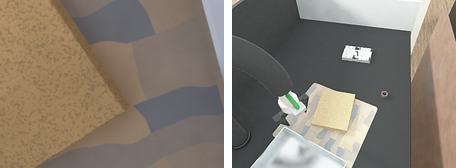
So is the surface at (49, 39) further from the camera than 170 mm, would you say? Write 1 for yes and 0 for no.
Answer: 1
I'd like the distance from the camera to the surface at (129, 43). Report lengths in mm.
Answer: 237
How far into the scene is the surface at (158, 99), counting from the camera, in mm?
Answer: 238
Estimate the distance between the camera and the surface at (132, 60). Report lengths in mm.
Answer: 238
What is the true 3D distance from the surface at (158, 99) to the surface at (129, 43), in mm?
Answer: 50
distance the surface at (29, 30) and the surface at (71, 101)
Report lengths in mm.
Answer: 59
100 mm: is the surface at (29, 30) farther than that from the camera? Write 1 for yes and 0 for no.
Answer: 1
